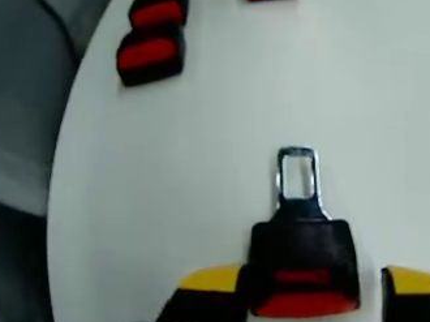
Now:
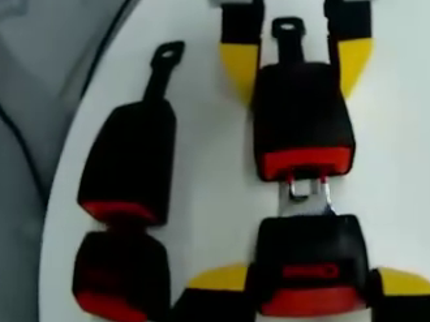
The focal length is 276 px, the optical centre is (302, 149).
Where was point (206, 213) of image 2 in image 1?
[211, 21]
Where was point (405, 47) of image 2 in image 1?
out of view
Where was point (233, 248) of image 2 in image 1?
[229, 32]
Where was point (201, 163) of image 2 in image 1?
[207, 3]
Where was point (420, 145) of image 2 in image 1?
out of view
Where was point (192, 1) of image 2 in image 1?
out of view
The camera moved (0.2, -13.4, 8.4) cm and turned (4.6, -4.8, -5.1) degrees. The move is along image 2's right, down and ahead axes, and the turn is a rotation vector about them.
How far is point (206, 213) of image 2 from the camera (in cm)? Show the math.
In image 1: (211, 21)
Lens distortion: too large to triangulate
Estimated depth ≈ 14.2 cm
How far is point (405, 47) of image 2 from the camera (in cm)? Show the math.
In image 1: out of view, so can't triangulate
Estimated depth ≈ 22.2 cm
